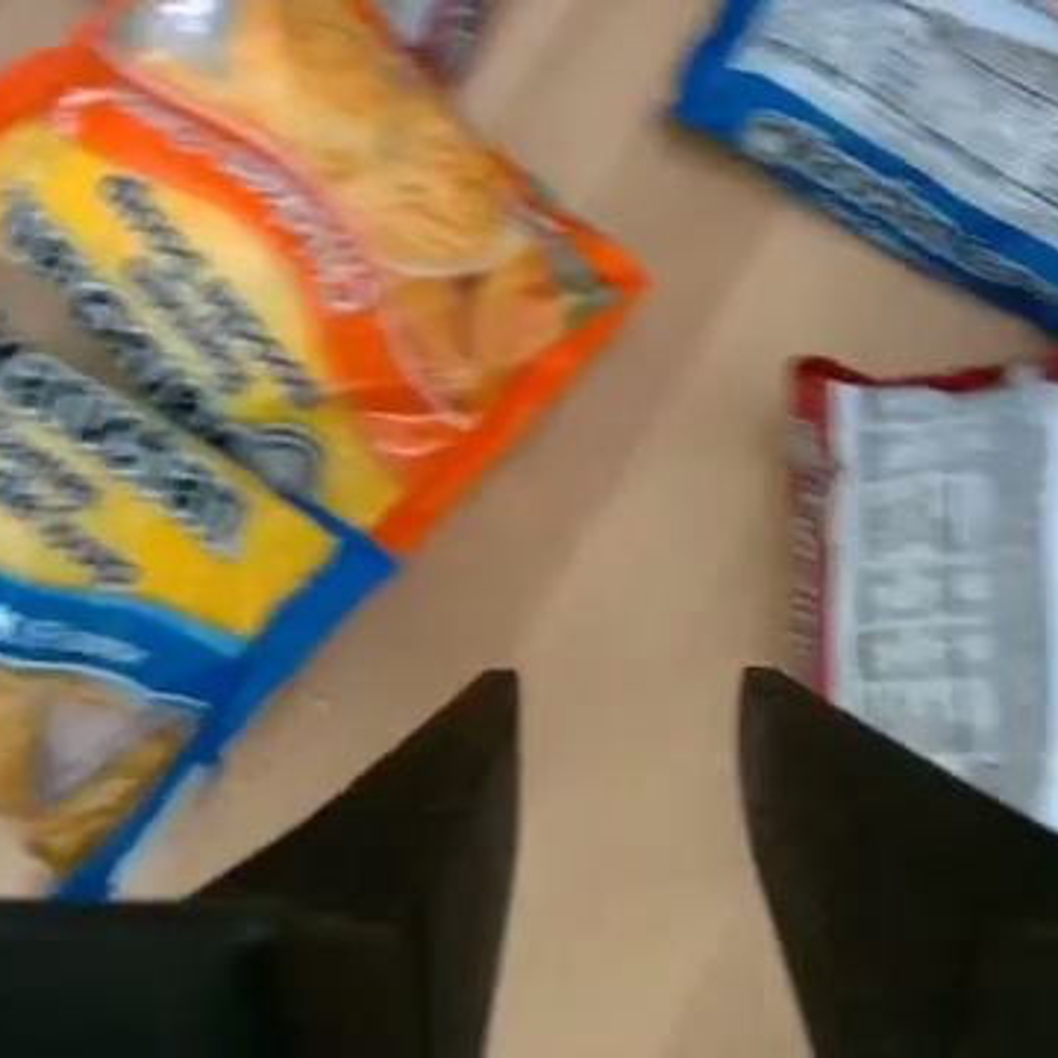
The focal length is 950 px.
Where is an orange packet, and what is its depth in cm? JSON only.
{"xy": [280, 251], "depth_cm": 21.9}
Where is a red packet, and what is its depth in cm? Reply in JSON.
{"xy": [1000, 589], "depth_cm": 23.9}
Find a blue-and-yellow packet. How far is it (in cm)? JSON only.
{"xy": [1, 574], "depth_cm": 21.4}
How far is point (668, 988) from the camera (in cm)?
27.2
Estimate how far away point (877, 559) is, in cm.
23.9
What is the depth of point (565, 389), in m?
0.270
